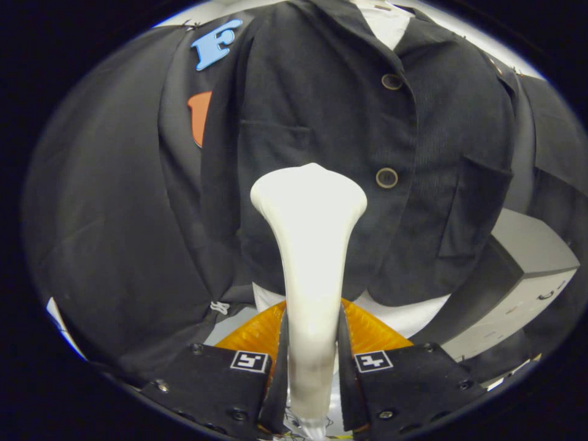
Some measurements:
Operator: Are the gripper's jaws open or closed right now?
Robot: The gripper is closed around a smooth, cream-white object.
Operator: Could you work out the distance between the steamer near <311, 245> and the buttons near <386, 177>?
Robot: 4.7 in.
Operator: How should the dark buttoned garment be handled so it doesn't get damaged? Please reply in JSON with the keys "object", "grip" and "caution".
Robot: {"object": "dark buttoned jacket", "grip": "hold it gently by the fabric at the shoulders or collar", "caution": "avoid pulling on the buttons or stretching the cloth"}
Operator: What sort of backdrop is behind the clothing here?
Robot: Dark fabric hangs behind the clothing, with colourful letter shapes on it.
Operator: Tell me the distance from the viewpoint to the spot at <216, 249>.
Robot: 38.1 in.
